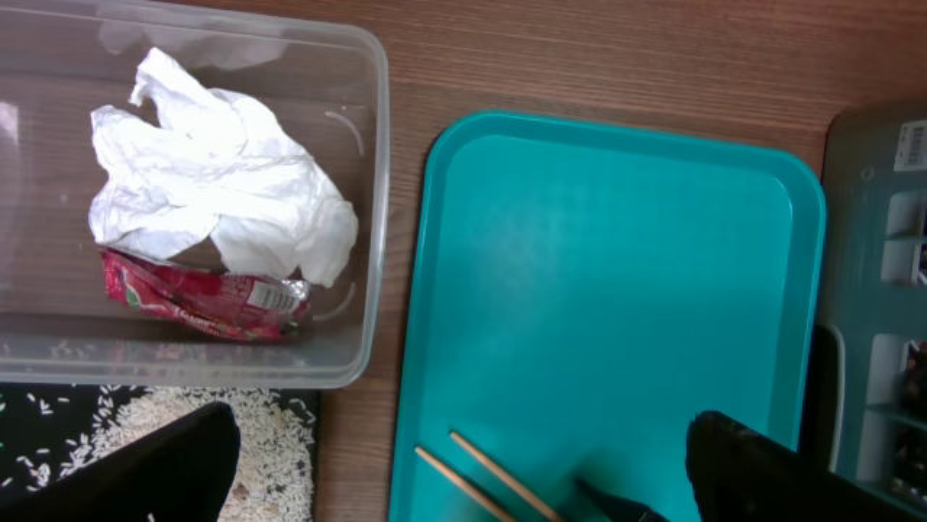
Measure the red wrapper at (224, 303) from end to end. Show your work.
Actual size ≈ 12.4 cm
Endpoints: (107, 283), (301, 316)
Apparent size = sqrt((301 - 107)^2 + (316 - 283)^2) = 197 px
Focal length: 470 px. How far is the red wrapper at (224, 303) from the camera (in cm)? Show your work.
Depth = focal length * actual size / apparent size = 470 * 12.4 / 197 = 29.6 cm
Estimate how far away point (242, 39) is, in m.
0.242
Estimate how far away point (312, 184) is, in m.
0.306
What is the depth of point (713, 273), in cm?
36.0
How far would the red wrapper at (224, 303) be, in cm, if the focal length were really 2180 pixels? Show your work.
Depth = focal length * actual size / apparent size = 2180 * 12.4 / 197 = 137.2 cm
